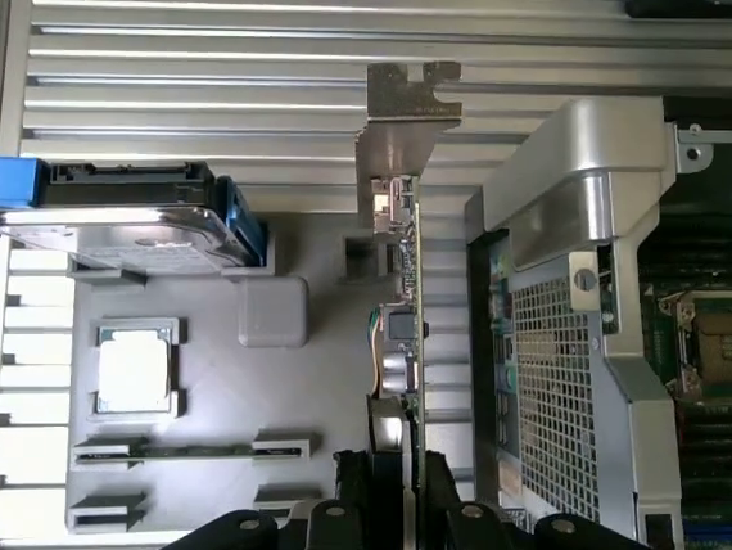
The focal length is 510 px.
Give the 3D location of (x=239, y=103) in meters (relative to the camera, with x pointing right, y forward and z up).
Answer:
(-0.094, 0.371, 0.127)

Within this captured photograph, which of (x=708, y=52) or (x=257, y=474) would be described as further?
(x=708, y=52)

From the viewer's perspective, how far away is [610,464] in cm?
19.7

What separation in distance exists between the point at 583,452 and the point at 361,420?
156 millimetres

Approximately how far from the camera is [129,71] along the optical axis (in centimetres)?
37.0

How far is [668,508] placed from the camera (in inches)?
7.16

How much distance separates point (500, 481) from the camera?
32.6cm

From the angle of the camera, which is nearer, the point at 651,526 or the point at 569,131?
the point at 651,526

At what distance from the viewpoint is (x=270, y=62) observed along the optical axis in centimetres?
37.8

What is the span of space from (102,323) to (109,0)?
0.248 m

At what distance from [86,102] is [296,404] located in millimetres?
268

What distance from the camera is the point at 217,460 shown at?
32.9 centimetres

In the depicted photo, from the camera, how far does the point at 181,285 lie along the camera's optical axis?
0.342m

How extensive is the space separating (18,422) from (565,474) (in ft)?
1.123

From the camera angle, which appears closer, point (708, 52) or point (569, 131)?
point (569, 131)

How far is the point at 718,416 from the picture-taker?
1.111ft

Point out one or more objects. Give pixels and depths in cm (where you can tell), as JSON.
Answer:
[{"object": "gpu", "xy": [402, 337]}, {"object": "memory stick", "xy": [191, 450], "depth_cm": 32.0}]

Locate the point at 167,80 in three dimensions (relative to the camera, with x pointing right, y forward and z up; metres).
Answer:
(-0.148, 0.371, 0.145)
